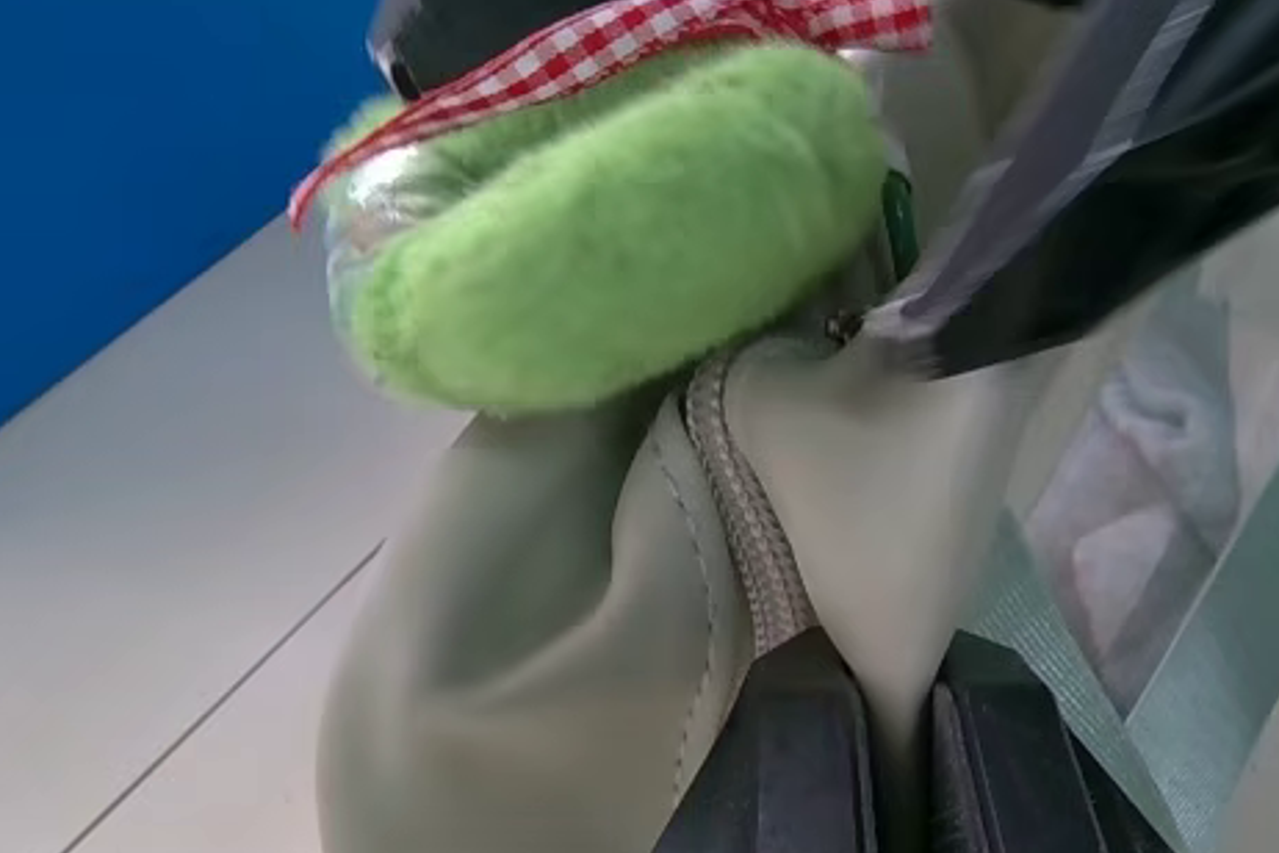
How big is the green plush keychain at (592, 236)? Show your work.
True size ≈ 5.0 cm
Opposite edges: (342, 326), (882, 134)
Size in the image = √((882 − 342)² + (326 − 134)²) = 573 px
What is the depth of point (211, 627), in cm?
27.3
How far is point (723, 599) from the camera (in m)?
0.099
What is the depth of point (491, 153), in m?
0.097
